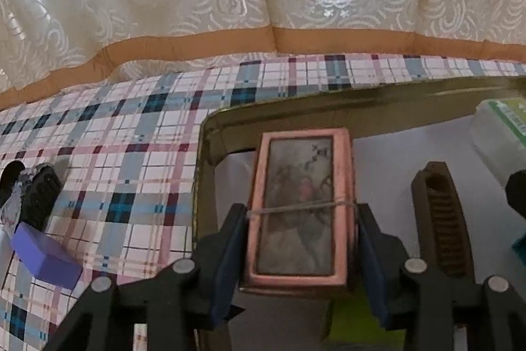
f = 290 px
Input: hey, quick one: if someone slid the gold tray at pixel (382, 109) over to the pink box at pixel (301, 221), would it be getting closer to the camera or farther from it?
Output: Closer.
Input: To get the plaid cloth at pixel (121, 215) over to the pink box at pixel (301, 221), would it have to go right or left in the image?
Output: Right.
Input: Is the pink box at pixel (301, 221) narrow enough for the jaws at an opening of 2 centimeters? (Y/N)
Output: N.
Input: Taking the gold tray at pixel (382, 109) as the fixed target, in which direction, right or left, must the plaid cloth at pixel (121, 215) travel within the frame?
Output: Right.
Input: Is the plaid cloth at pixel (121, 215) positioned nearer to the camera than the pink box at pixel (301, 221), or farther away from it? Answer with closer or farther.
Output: Farther.
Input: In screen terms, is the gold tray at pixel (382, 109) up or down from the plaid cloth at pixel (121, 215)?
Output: Up.
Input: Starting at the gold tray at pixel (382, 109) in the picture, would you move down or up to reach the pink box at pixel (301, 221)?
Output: Down.
